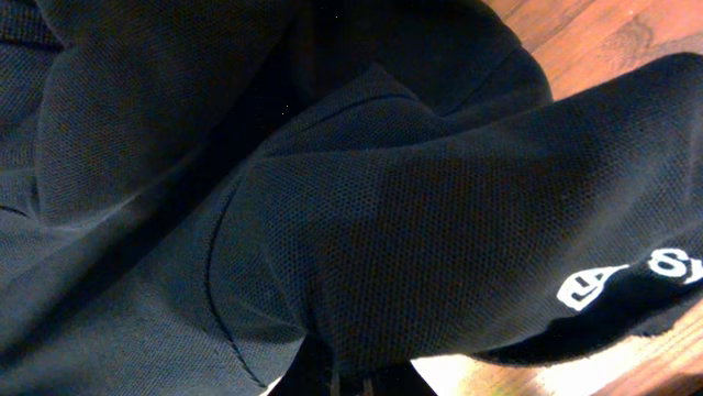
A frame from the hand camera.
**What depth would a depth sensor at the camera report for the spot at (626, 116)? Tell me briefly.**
The spot at (626, 116) lies at roughly 69 millimeters from the camera.

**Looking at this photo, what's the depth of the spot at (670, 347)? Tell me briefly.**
The camera is separated from the spot at (670, 347) by 193 millimeters.

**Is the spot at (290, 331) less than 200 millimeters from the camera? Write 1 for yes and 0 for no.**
1

